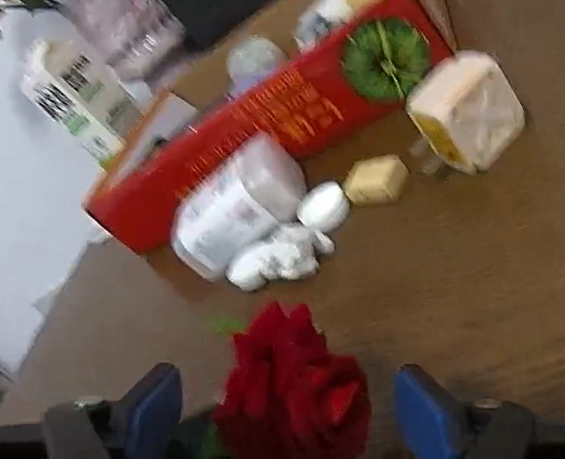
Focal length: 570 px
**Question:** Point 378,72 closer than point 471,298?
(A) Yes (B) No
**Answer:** B

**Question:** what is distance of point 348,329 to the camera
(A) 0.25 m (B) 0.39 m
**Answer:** A

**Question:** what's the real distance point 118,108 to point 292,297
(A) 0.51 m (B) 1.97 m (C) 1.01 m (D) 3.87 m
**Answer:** A

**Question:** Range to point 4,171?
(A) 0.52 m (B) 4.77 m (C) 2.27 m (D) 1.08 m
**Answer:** D

